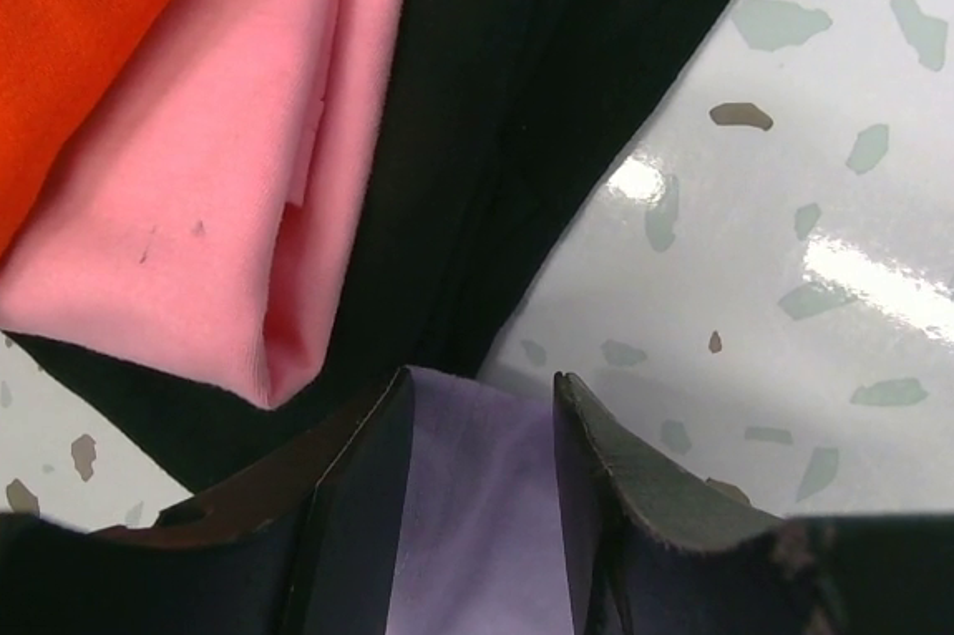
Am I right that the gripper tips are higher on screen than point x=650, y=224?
No.

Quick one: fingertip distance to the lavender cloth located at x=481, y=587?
I estimate 6.8 cm.

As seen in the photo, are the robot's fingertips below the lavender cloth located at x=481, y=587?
No.

